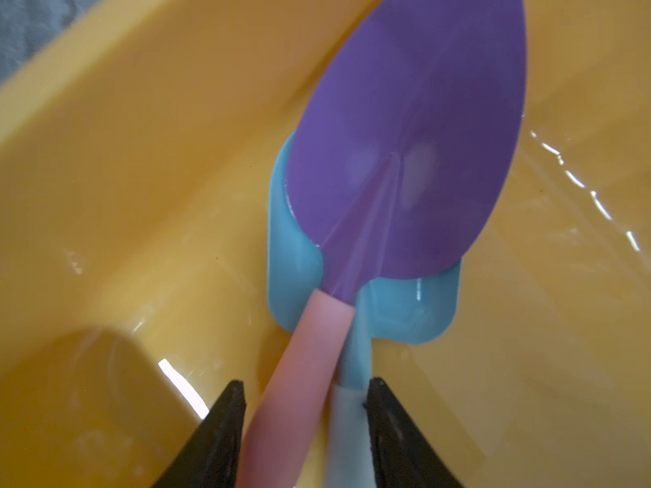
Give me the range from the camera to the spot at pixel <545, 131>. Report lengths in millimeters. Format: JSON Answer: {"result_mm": 121}
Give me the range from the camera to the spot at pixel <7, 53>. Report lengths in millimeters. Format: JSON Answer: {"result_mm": 112}
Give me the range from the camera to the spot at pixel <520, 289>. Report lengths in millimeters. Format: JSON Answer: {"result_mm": 121}
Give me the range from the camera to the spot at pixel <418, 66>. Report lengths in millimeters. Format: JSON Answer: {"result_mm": 89}
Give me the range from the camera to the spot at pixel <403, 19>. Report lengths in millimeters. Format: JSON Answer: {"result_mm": 84}
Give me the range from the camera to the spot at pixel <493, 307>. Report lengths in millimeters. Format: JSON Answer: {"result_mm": 119}
